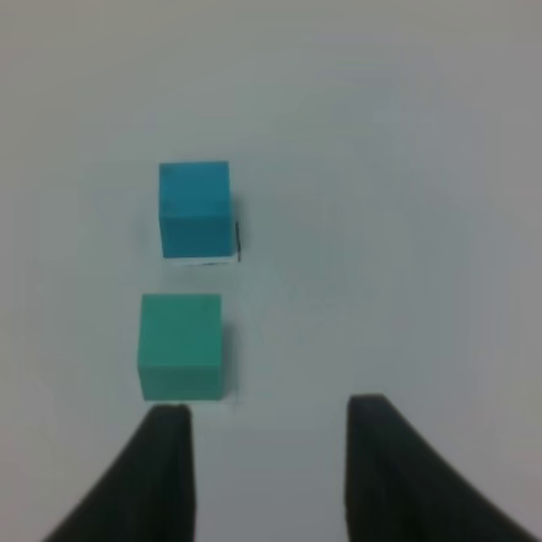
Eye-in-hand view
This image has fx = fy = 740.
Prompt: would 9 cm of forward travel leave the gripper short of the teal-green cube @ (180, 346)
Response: Yes.

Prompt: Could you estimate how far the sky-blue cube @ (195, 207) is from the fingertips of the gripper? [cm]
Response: 29.6 cm.

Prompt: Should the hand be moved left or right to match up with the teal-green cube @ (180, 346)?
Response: Left.

